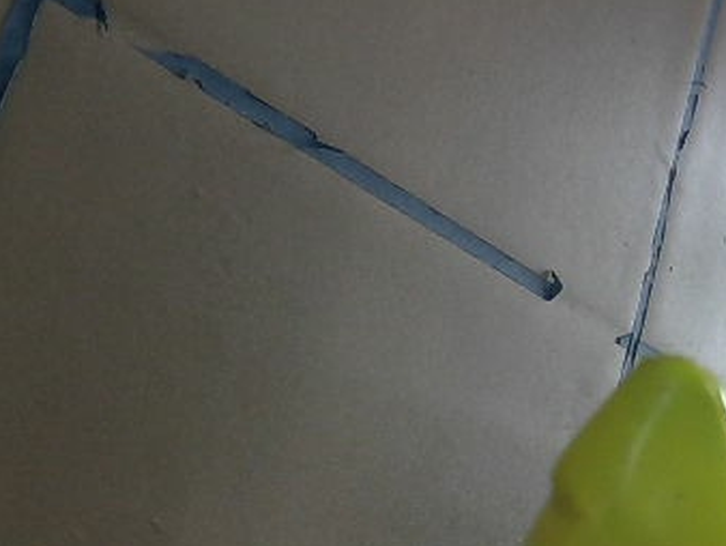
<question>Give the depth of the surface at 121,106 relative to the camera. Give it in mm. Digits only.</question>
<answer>365</answer>
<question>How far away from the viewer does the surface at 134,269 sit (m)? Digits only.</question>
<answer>0.368</answer>
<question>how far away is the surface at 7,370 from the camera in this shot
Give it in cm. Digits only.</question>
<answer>33.7</answer>
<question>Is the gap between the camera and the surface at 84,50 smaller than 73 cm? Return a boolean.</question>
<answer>True</answer>
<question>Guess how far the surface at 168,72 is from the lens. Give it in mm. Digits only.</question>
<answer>377</answer>
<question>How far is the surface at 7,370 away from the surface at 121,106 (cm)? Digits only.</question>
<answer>10.0</answer>
